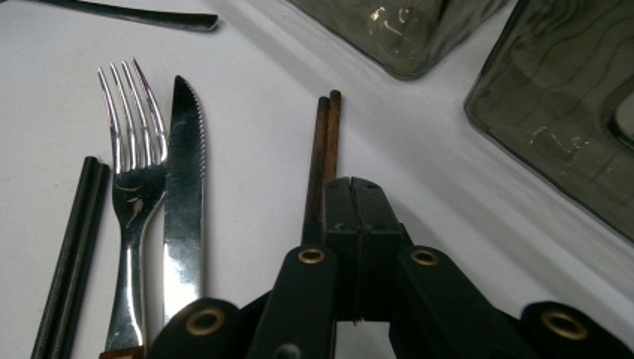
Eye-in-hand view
### Depth order question: does the brown chopsticks at x=322, y=153 come after pixel x=495, y=18 going away from the camera?
No

### Which lies at the greater depth: pixel x=20, y=216 or pixel x=531, y=84?
pixel x=20, y=216

### Determine whether pixel x=62, y=226 is positioned at a distance of less than 20 centimeters from the camera.
Yes

### Which of pixel x=600, y=81 and pixel x=59, y=229 is at the greater distance from the camera?
pixel x=59, y=229

### Report the depth value at pixel x=349, y=45. [centimetres]
14.6

